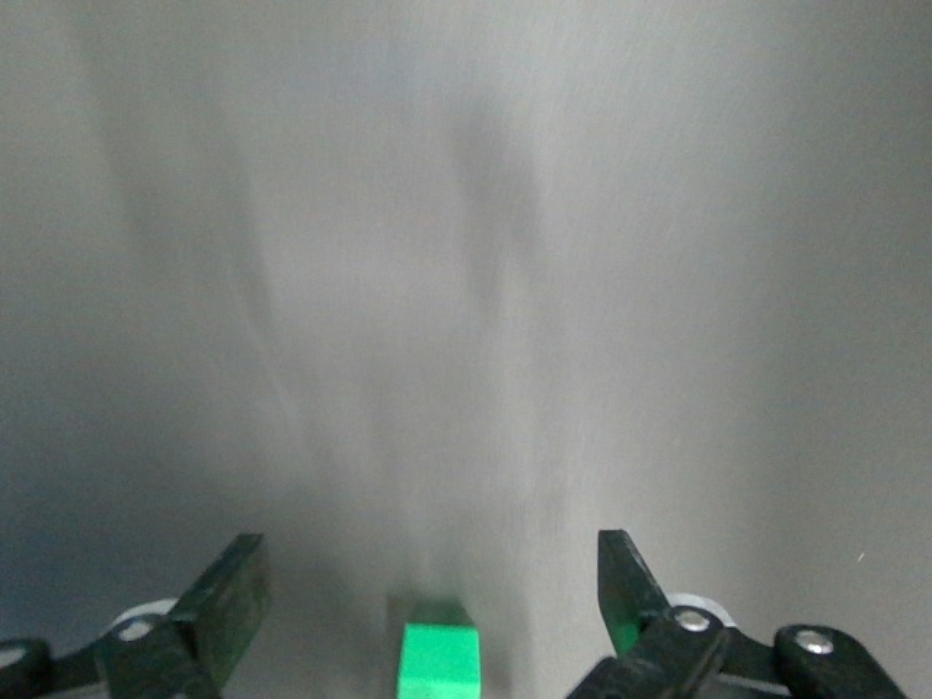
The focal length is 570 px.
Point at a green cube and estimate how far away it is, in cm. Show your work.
Location: (441, 669)
Edge pixels: (401, 661), (479, 661)
Apparent size = 479 − 401 = 78 px
True size ≈ 3.6 cm
Depth = focal length × true size / apparent size = 570 × 3.6 / 78 = 26.3 cm
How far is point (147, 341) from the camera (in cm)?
23.8
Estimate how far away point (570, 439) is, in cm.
25.0
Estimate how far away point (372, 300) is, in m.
0.235
